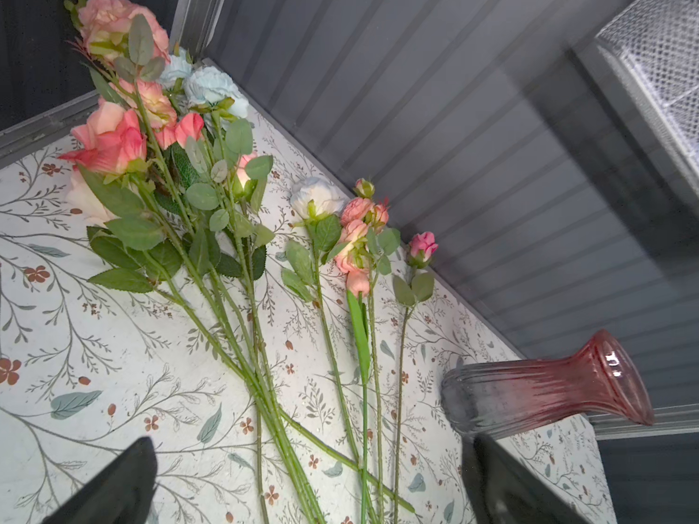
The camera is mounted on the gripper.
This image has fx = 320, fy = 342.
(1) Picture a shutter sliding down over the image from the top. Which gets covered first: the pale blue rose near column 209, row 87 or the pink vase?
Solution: the pale blue rose
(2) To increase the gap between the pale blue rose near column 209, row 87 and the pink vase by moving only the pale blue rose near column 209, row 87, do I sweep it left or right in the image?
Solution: left
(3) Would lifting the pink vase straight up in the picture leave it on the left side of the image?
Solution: no
